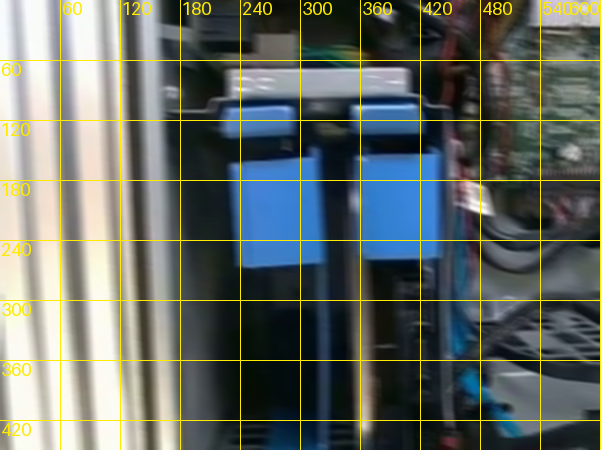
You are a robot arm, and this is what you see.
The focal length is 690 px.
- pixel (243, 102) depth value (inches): 6.7
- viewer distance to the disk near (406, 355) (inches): 6.9
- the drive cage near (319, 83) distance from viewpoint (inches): 6.6
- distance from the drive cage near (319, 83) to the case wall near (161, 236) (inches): 2.1
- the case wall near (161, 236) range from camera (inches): 6.3
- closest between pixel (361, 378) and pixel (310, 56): pixel (361, 378)
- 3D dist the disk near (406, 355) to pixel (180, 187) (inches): 2.8
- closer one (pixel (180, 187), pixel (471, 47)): pixel (180, 187)
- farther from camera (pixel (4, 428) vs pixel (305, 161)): pixel (4, 428)
